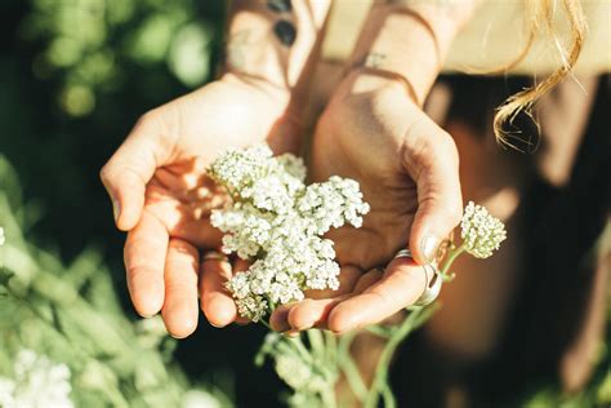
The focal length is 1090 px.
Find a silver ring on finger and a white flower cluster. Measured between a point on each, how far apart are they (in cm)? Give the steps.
Silver ring on finger: at (428, 280), depth ≈ 42.6 cm
White flower cluster: at (280, 226), depth ≈ 44.0 cm
Offset across the image ≈ 6.2 cm
Depth offset = 44.0 − 42.6 = 1.4 cm
Distance = √(offset across the image² + depth offset²) = √(6.2² + 1.4²) = 6.4 cm
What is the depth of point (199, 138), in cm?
49.5
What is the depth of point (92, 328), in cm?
52.9
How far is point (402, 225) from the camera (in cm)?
45.1
